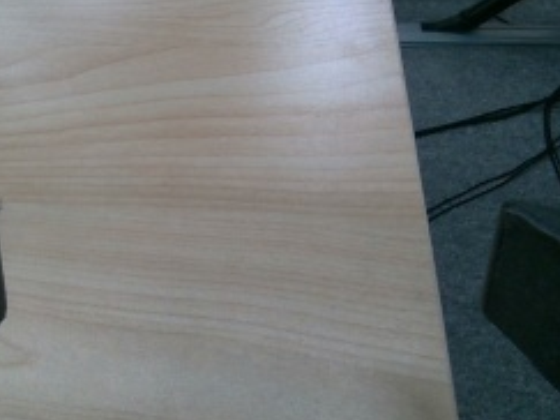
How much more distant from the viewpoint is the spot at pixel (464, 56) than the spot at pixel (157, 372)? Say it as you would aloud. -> one thousand one hundred eighty-two millimetres
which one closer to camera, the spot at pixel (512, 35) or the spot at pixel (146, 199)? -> the spot at pixel (146, 199)
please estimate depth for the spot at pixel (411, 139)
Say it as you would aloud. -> one hundred seventy-one millimetres
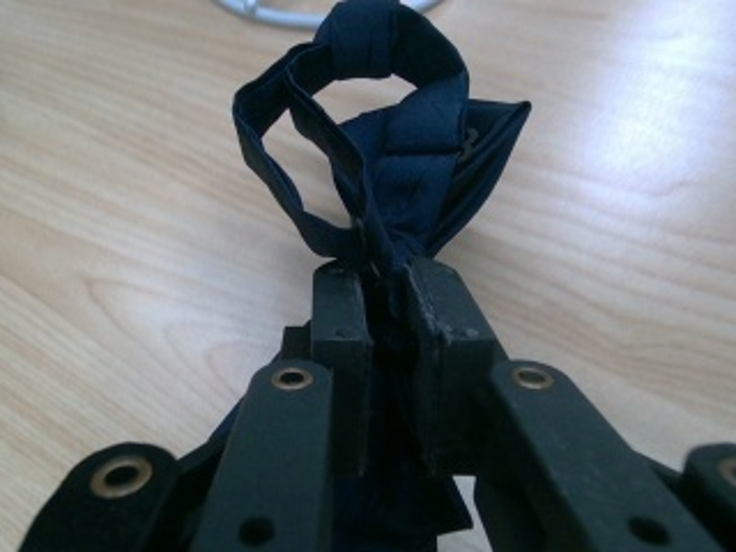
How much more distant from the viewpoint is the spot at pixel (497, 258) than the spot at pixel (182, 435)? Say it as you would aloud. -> thirty-four millimetres
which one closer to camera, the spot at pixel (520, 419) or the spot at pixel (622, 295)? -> the spot at pixel (520, 419)
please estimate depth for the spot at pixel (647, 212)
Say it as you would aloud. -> one hundred sixty-eight millimetres
